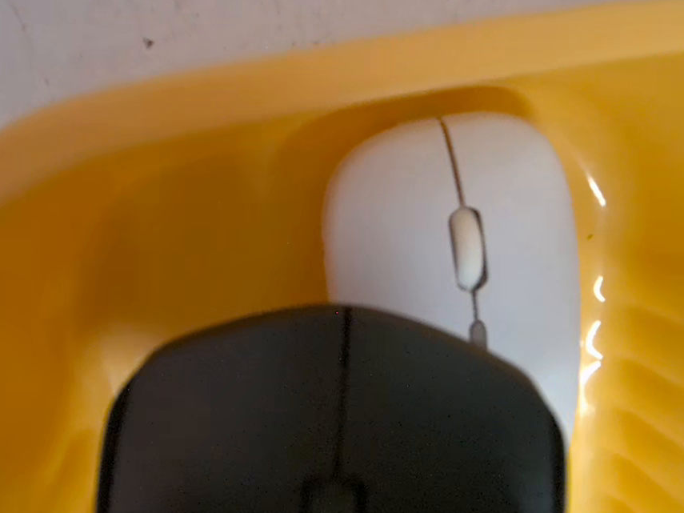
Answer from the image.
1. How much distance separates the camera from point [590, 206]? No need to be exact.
roughly 14 centimetres
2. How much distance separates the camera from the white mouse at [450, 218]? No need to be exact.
roughly 11 centimetres
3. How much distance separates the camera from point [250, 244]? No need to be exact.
roughly 12 centimetres
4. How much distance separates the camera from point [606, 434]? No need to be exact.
roughly 16 centimetres
